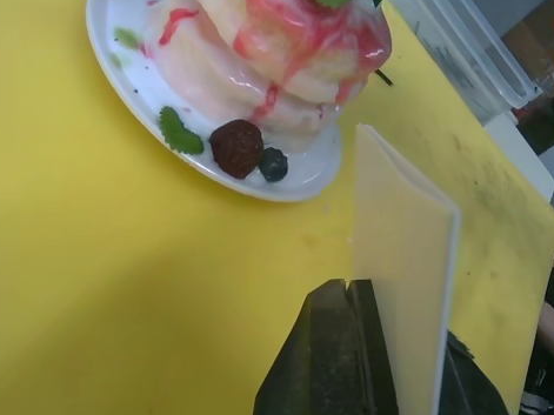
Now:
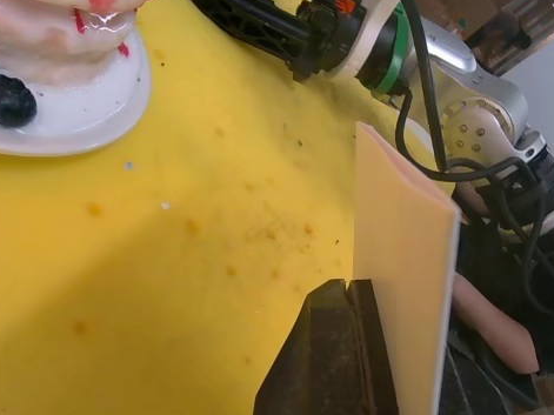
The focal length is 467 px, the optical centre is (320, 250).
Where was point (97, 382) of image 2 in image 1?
hidden
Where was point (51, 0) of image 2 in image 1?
[313, 100]
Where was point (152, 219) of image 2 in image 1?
[346, 249]
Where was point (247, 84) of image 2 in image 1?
[394, 140]
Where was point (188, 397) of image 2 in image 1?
hidden
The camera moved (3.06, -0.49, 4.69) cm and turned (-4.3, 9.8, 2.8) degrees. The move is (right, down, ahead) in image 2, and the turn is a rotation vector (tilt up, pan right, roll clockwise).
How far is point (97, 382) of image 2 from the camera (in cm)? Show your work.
Match in image 1: hidden, so can't triangulate
Estimated depth ~ 11.0 cm
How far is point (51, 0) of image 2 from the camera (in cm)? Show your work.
Match in image 1: (313, 100)
Lens distortion: small
Without the rotation = (313, 100) rotated by (4.3, -9.8, -2.8) degrees = (222, 59)
Parallax in x = 222 - 51 = 171 px
Pixels from centre = 222 - 320 = -98 px
Depth = (focal length * move right - pixels from centre * move ahead) / parallax = (467 * 3.06 - (-98) * 4.69) / 171 = (1429.02 - (-459.62)) / 171 = 1888.64 / 171 = 11.0 cm
